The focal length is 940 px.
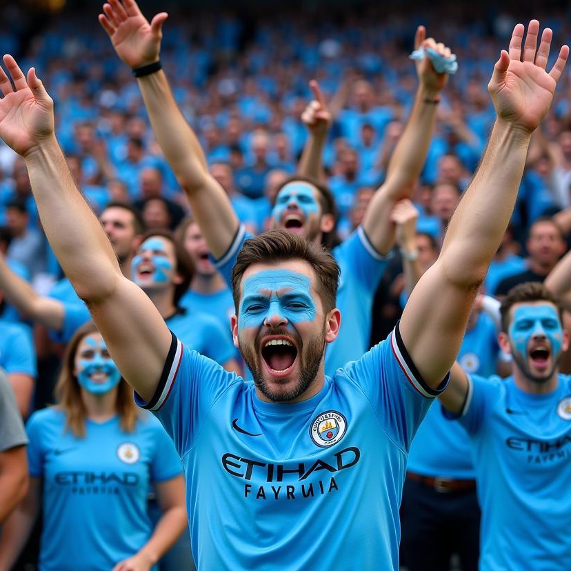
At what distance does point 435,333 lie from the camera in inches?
99.6

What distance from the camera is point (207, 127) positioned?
457 inches

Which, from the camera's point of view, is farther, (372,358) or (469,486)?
(469,486)

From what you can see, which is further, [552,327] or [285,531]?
[552,327]

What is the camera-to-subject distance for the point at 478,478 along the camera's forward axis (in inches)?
168

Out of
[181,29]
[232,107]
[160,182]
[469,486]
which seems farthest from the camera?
[181,29]

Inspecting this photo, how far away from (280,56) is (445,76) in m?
14.1

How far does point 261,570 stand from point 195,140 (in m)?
2.15

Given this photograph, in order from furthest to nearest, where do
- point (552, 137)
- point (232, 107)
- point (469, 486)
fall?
point (232, 107) > point (552, 137) > point (469, 486)

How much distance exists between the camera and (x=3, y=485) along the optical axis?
4.08 m

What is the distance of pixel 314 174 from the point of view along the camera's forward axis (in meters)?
5.61

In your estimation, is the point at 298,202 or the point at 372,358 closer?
the point at 372,358

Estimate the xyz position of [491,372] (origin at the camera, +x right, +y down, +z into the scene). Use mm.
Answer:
(1232, 517, 5661)

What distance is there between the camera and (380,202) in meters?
4.56

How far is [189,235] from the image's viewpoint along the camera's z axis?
584 cm

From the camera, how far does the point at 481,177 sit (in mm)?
2562

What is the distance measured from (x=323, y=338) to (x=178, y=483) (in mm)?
2130

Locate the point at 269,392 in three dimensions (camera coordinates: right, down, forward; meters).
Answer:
(-0.05, 0.30, 2.61)

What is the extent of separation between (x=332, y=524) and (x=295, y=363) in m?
0.44

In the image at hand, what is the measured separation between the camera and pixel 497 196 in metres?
2.50

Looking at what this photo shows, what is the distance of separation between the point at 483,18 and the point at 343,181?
36.4 feet

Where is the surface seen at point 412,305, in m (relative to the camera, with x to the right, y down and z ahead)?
(0.35, 0.06, 2.57)

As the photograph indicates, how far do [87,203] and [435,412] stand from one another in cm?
281
